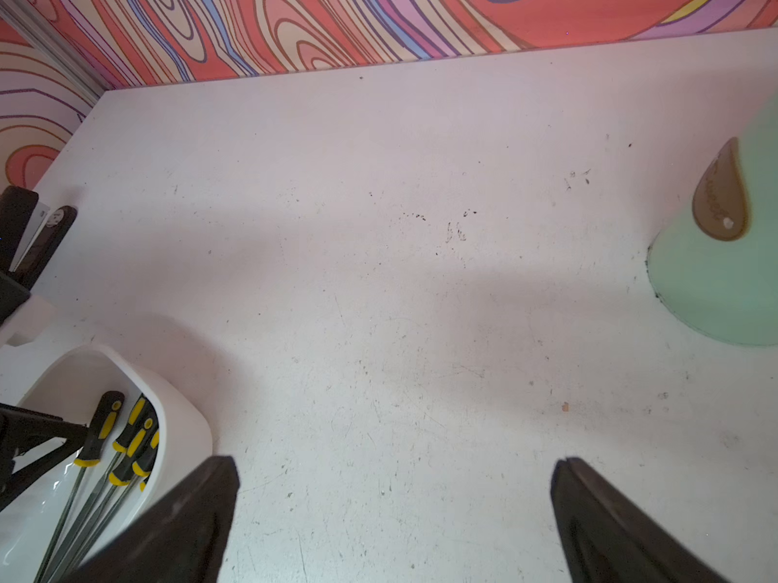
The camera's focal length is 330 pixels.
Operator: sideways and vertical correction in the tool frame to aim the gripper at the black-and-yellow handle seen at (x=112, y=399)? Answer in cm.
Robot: Left: 28.4 cm, down: 14.5 cm.
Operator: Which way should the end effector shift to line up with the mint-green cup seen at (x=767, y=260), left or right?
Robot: Right.
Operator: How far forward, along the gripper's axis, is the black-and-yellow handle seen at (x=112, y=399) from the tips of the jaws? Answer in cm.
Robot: Around 17.8 cm.
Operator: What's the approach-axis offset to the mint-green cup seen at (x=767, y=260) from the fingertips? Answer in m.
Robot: Around 0.091 m.
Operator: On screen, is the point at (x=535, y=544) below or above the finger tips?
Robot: Below.
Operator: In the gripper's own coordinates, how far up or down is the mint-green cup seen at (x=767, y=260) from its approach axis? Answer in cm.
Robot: Up: 2.8 cm.
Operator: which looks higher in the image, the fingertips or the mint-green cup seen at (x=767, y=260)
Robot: The mint-green cup seen at (x=767, y=260).
